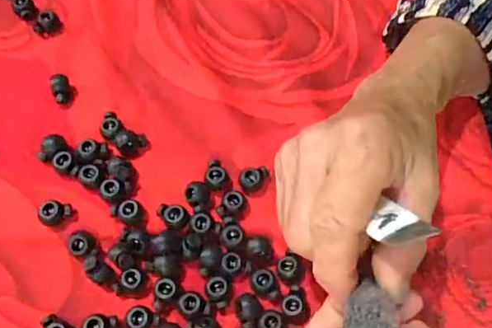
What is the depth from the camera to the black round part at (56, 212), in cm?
28.9
